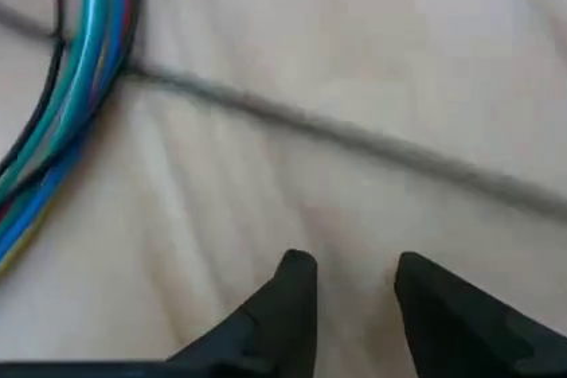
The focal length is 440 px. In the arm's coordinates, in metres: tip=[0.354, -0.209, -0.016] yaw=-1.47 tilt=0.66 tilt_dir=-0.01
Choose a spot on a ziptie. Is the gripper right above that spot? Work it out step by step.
Ziptie: at (399, 151)
Going straight down, the gripper lands at: (362, 271)
Gap right in the image: about 0.005 m
Gap up in the image: about 0.024 m
Image right, in the arm's axes = (cos(yaw), sin(yaw)) = (cos(-1.47), sin(-1.47)) = (0.101, -0.995)
Image up, in the arm's axes = (-sin(yaw), cos(yaw)) = (0.995, 0.101)
Move = gap right * image right + gap up * image up = 0.005 * (0.101, -0.995) + 0.024 * (0.995, 0.101) = (0.024, -0.003) m
Goal = tip + move = (0.354, -0.209) + (0.024, -0.003) = (0.378, -0.212) m
Distance to move = sqrt(0.024^2 + (-0.003)^2) = 0.024 m
Lined up (within 0.02 m)? 0.024 >= 0.02, so no
